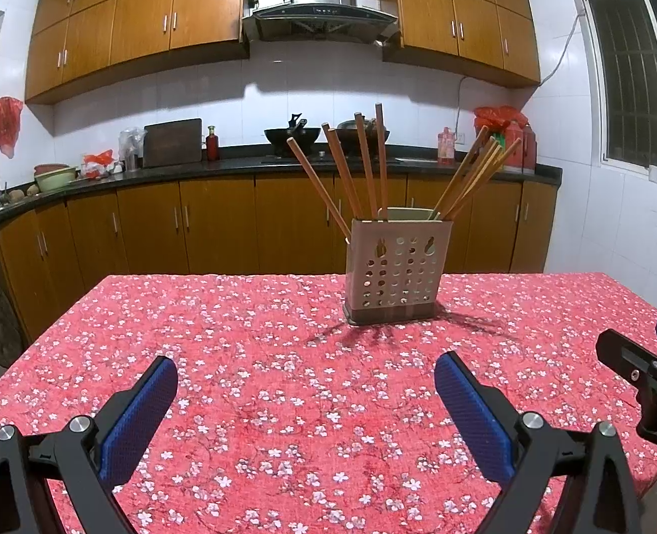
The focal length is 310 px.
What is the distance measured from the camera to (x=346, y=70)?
5.723ft

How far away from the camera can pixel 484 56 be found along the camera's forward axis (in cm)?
145.4

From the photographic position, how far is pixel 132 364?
11.70 inches

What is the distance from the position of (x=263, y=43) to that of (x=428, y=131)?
1.271 meters

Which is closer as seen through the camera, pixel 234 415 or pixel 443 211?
pixel 234 415

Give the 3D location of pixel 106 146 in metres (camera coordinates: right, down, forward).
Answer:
(-1.555, -0.863, 1.663)

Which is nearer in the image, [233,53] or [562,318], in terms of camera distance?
[562,318]

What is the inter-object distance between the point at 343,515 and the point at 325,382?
0.151 meters

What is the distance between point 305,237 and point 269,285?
3.438 feet

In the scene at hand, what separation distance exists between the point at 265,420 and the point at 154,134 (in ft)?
6.688

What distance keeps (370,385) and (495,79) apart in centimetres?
240.9

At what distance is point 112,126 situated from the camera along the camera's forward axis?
162.4 cm

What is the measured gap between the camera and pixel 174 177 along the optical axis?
1.331m

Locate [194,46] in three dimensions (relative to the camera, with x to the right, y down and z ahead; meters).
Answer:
(-0.714, -1.220, 1.271)

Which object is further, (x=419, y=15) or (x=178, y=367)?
(x=419, y=15)

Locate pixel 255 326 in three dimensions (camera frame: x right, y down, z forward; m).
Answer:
(-0.095, 0.078, 0.396)

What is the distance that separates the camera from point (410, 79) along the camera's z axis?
1.807m

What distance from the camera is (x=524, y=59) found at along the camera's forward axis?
4.807ft

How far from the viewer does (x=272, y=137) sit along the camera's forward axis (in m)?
1.553

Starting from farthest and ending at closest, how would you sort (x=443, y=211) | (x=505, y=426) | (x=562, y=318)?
(x=562, y=318), (x=443, y=211), (x=505, y=426)

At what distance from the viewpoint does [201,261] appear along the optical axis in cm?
150.9

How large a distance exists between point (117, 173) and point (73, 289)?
2.649ft

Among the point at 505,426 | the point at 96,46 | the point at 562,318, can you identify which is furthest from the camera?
the point at 96,46
